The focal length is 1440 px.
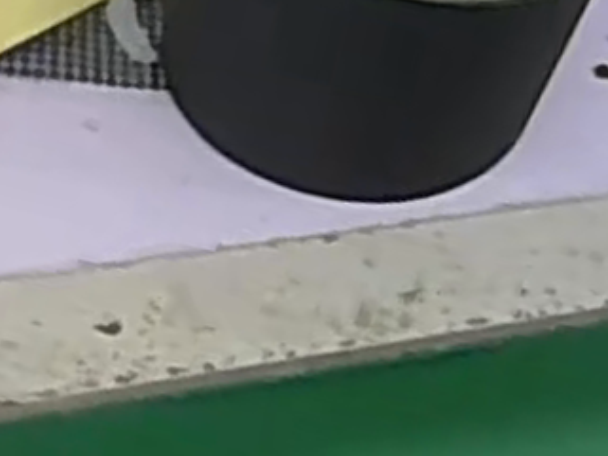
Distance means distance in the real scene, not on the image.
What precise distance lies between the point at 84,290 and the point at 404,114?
0.139m

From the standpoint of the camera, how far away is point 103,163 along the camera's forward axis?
537mm

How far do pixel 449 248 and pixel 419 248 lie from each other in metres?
0.011

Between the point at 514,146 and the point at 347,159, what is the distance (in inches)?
3.30

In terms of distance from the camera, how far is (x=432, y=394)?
1.606 feet

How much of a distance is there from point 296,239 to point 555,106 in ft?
0.462

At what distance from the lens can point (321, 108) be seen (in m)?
0.523

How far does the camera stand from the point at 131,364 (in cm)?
47.3

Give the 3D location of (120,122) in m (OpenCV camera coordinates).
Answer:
(-0.071, -0.041, 0.551)

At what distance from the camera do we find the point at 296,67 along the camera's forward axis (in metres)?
0.514

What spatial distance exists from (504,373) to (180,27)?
179 mm

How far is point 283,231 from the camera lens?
1.742ft

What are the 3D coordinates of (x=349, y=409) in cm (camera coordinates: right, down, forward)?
(1.5, 6.0, 48.0)

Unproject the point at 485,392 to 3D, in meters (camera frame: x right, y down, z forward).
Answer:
(0.061, 0.055, 0.495)

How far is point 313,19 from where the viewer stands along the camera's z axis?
505 millimetres

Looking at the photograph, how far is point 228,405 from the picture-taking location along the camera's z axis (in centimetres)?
47.4

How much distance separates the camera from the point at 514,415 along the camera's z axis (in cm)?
49.1

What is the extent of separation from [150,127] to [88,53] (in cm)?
4.2
